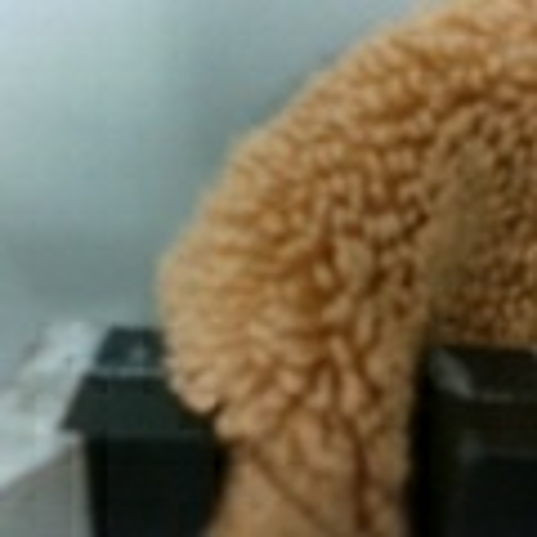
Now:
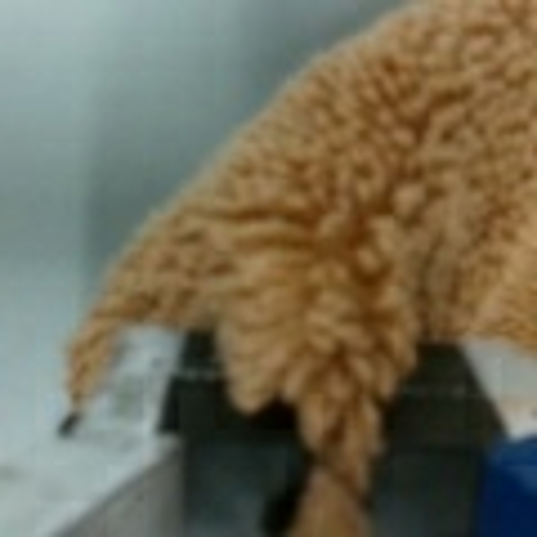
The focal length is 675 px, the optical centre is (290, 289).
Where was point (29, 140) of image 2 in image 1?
[135, 205]
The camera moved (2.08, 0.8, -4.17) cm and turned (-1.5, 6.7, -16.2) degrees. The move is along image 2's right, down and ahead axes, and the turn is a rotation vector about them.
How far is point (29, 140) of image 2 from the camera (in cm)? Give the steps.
In image 1: (135, 205)
Lens distortion: small
Corrected for the turn = (135, 205) rotated by (1.5, -6.7, 16.2) degrees = (83, 131)
Shift in x = 83 - 29 = 54 px
Pixels from centre = 83 - 290 = -207 px
Depth = (focal length * move right - pixels from centre * move ahead) / shift = (675 * 2.08 - (-207) * (-4.17)) / 54 = (1404 - 863.19) / 54 = 540.81 / 54 = 10.0 cm
